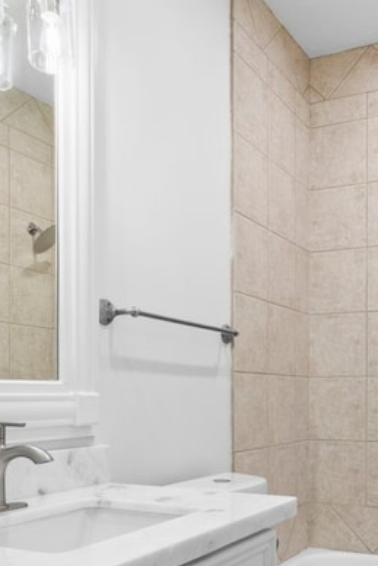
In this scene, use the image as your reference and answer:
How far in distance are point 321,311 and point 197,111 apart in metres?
1.15

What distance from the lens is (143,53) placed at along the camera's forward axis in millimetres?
2042

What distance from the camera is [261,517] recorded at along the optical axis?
4.06 feet

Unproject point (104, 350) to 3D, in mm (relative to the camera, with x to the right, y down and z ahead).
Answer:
(-210, 180, 1761)

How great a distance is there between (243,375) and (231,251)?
438 mm

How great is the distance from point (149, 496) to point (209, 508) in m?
0.21

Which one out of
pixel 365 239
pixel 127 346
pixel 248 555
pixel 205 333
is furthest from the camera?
pixel 365 239

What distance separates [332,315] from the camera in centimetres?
301

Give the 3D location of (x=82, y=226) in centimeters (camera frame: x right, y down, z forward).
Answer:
(-25, -12, 172)

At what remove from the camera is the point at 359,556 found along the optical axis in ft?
8.84

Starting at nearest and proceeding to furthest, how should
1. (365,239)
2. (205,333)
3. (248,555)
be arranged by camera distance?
1. (248,555)
2. (205,333)
3. (365,239)

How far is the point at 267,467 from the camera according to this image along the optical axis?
254 centimetres

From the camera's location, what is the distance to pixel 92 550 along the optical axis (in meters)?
0.93

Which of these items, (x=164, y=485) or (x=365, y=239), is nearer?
(x=164, y=485)

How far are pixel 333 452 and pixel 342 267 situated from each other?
822 mm

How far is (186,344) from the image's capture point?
6.90ft

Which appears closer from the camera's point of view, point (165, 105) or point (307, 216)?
point (165, 105)

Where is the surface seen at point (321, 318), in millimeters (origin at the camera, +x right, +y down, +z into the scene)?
(599, 168, 3033)

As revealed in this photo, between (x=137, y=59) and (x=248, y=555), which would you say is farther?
(x=137, y=59)

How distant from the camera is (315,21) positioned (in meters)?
2.96

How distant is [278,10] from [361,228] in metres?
0.93

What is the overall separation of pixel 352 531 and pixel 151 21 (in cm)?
210

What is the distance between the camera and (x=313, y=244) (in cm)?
311
